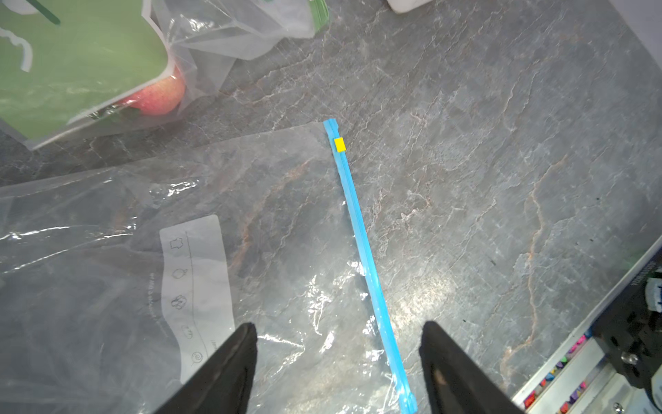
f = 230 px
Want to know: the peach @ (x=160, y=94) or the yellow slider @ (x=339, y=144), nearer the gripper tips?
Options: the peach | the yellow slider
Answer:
the yellow slider
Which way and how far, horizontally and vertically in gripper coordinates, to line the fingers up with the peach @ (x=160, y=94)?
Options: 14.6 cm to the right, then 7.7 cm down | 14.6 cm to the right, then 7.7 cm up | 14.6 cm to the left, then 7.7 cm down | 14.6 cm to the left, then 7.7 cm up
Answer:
14.6 cm to the left, then 7.7 cm up
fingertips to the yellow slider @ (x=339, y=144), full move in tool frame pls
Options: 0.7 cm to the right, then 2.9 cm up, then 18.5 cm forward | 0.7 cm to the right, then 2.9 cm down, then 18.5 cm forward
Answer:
0.7 cm to the right, then 2.9 cm up, then 18.5 cm forward
